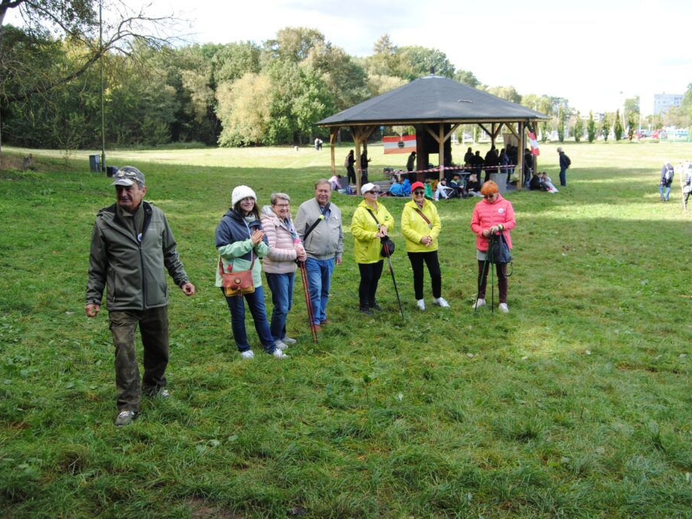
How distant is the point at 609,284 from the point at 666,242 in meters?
4.41

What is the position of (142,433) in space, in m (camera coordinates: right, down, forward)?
(-1.48, 1.27, 4.67)

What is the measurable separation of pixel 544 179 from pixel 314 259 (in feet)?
60.4

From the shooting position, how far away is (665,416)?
5161 millimetres

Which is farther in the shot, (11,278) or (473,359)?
(11,278)

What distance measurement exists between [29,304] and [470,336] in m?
5.47

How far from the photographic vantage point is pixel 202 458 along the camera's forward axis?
4.33 meters

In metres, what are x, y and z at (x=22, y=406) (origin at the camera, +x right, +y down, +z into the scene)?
(-2.60, 1.18, 5.16)

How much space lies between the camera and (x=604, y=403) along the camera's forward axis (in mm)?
5425

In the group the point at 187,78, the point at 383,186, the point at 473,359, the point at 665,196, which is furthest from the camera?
the point at 187,78

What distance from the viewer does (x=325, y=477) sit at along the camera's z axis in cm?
414

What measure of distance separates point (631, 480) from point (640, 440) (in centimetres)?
63

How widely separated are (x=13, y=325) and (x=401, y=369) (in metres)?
4.49

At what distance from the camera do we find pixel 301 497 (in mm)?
3936

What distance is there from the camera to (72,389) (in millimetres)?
5544

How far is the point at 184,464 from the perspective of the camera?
4243 millimetres

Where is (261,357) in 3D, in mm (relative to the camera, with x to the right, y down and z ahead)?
(-861, 996, 6494)

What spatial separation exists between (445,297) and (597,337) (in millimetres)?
2482

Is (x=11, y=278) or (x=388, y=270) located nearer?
(x=11, y=278)

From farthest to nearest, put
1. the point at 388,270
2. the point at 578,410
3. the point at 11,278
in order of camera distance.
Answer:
the point at 388,270 → the point at 11,278 → the point at 578,410

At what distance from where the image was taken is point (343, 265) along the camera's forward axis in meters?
11.6

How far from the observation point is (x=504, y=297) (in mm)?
8563

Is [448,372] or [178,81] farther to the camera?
[178,81]
